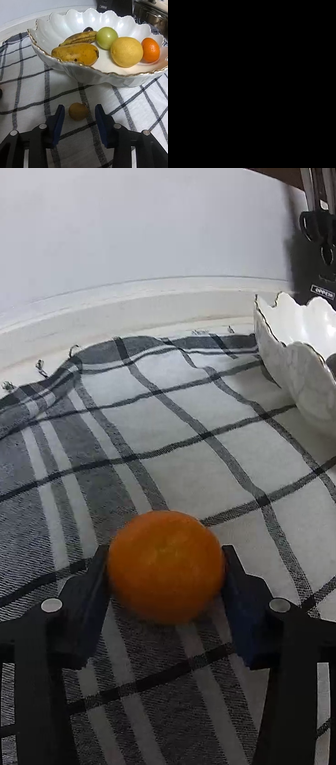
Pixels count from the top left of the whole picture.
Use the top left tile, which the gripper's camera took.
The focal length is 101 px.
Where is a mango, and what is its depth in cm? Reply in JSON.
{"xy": [75, 53], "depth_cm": 14.1}
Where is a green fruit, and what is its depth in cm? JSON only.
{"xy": [106, 36], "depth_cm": 18.1}
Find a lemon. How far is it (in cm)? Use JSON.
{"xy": [126, 52], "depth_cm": 14.3}
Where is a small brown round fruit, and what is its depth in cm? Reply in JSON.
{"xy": [78, 111], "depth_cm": 11.4}
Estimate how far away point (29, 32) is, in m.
0.134
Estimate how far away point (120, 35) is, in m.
0.252
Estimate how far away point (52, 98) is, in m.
0.144
